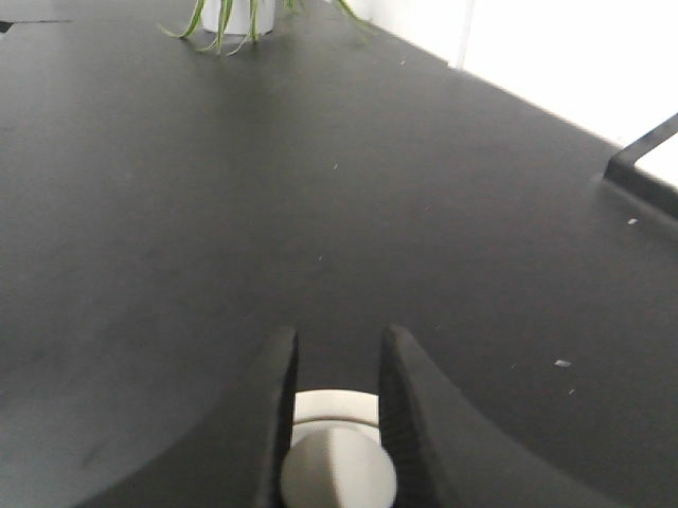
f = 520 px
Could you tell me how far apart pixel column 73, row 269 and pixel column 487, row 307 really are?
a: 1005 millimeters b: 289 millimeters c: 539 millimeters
b: 289 millimeters
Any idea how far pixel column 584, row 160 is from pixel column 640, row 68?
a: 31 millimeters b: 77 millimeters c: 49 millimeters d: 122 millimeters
d: 122 millimeters
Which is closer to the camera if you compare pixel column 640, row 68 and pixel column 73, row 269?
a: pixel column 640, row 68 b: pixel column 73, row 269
b: pixel column 73, row 269
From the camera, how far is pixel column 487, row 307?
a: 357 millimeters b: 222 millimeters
a: 357 millimeters
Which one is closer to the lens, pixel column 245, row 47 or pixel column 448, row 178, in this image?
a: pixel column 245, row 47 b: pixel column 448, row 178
b: pixel column 448, row 178
